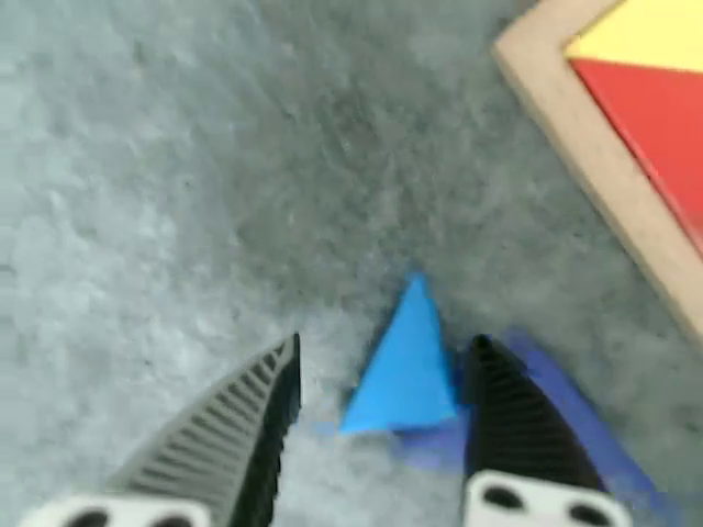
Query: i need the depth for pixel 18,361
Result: 14 cm
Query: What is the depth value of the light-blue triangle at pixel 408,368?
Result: 13 cm
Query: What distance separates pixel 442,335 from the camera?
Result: 13 cm
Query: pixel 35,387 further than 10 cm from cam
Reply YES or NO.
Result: YES
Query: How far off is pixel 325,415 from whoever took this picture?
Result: 14 cm
